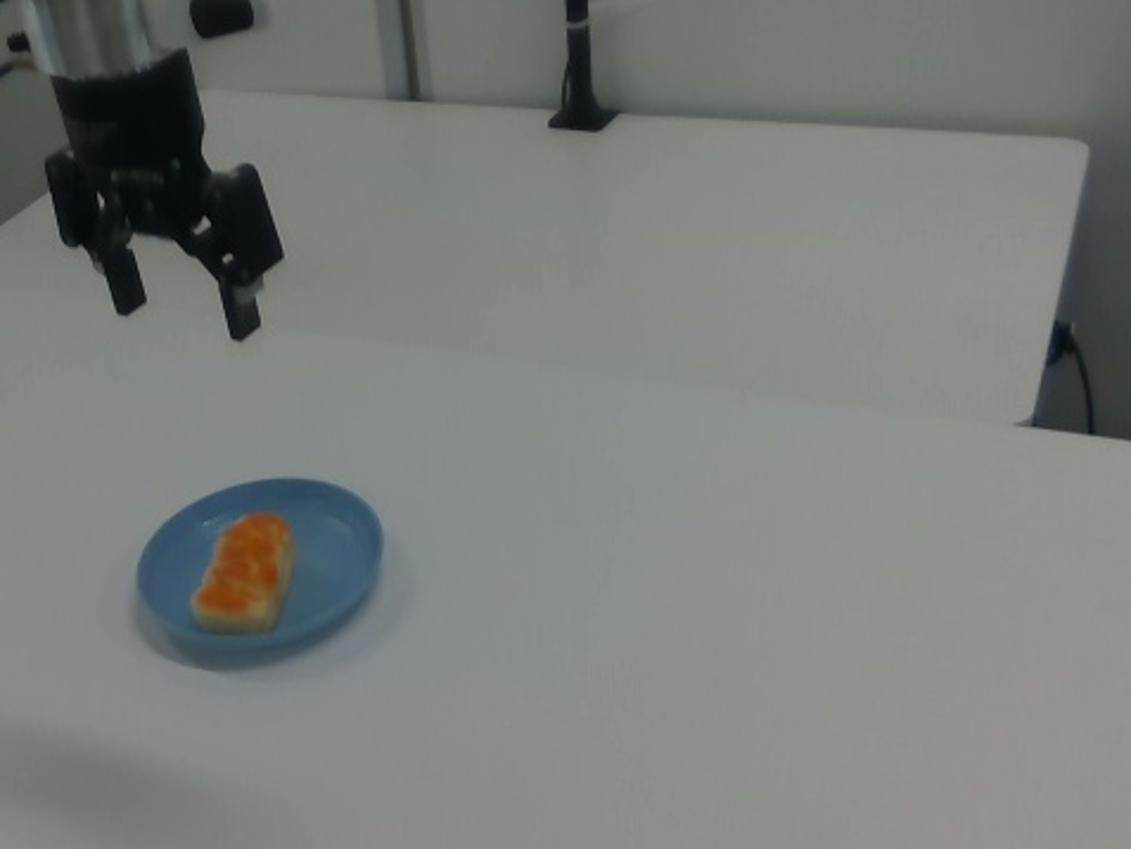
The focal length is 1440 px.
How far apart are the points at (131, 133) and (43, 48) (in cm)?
6.1
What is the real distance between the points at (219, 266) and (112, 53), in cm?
13.3
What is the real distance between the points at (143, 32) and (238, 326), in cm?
17.7
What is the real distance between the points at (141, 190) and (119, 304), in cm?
9.4
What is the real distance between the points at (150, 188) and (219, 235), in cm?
4.6
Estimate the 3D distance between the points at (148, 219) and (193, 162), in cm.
5.0
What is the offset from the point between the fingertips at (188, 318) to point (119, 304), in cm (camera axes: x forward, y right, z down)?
1.3, -4.4, -1.0
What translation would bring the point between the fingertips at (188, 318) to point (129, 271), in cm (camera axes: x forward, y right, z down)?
1.3, -3.8, -3.0
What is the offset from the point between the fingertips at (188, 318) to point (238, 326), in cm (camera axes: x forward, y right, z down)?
-3.8, 3.3, 0.7
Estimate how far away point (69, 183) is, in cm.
84.1
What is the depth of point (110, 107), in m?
0.754
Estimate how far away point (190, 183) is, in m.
0.786
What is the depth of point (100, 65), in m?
0.735
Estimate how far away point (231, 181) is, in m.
0.773
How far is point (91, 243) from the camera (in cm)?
85.9
